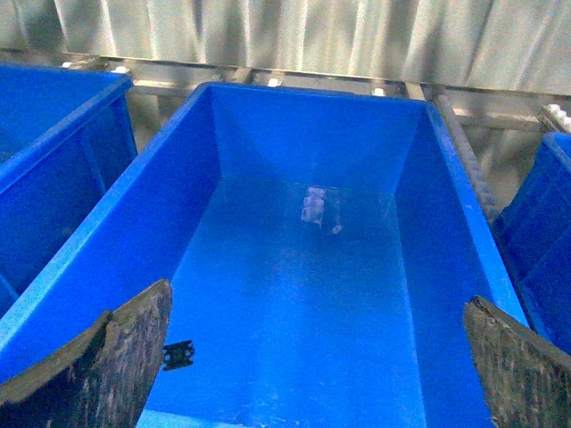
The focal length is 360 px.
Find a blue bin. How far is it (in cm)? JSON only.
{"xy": [312, 222], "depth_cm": 58.1}
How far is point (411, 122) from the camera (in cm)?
56.8
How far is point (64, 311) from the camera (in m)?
0.262
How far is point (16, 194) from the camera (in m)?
0.351
